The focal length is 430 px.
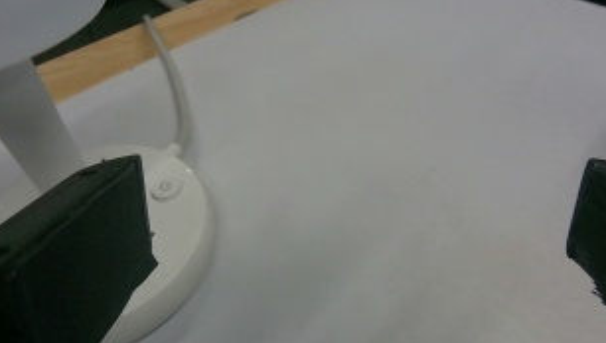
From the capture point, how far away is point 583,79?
0.346 metres

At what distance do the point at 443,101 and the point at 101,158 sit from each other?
24.3 centimetres

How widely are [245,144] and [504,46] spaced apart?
25.8 cm

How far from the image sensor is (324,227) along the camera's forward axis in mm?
252

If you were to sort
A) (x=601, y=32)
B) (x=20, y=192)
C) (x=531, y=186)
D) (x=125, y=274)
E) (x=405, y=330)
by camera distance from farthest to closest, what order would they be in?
(x=601, y=32)
(x=531, y=186)
(x=20, y=192)
(x=405, y=330)
(x=125, y=274)

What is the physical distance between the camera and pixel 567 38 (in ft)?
1.281

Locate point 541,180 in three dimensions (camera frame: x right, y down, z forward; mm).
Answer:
(156, 6, 274)

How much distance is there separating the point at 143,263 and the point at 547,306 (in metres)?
0.210

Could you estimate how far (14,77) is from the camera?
0.149 m

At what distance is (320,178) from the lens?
27.7cm

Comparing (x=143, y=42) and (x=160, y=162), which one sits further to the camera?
(x=143, y=42)

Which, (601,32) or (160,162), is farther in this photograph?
(601,32)

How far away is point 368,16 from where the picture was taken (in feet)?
1.379

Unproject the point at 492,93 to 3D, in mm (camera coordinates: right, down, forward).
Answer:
(152, -63, 335)

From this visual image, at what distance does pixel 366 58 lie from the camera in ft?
1.216

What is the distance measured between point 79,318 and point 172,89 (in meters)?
0.289

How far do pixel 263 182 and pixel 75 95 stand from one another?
0.176 meters

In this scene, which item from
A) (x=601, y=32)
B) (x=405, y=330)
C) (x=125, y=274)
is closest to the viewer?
(x=125, y=274)

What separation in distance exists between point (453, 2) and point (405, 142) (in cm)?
22.8

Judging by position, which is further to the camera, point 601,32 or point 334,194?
point 601,32

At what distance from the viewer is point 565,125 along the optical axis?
0.309m

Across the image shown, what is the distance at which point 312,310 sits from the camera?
218 mm

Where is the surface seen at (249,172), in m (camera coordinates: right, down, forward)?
(-0.034, 0.000, 0.281)
